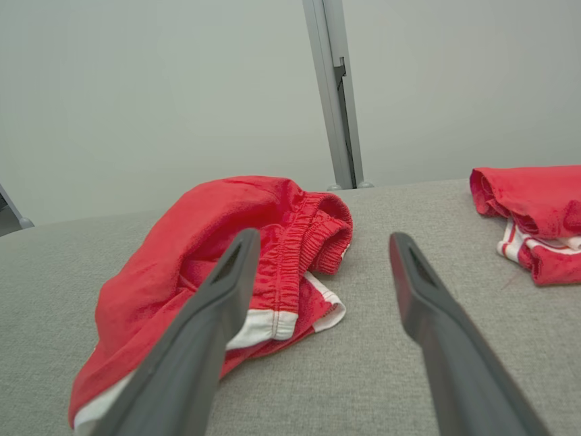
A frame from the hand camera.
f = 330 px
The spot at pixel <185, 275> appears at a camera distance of 20.4 centimetres.
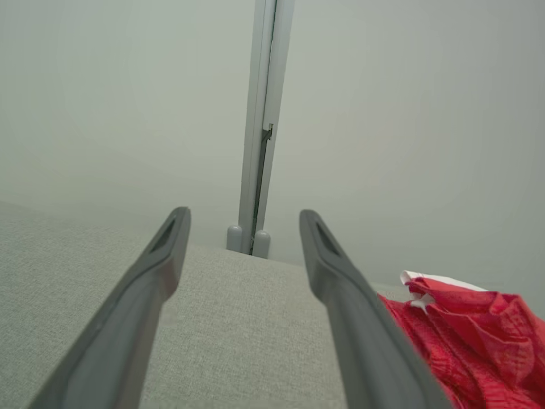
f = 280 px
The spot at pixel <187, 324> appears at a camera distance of 27.0 centimetres.
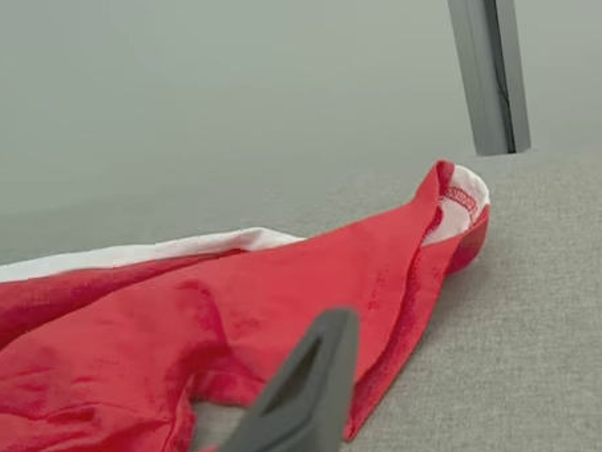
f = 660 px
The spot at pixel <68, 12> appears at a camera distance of 83.0 centimetres.
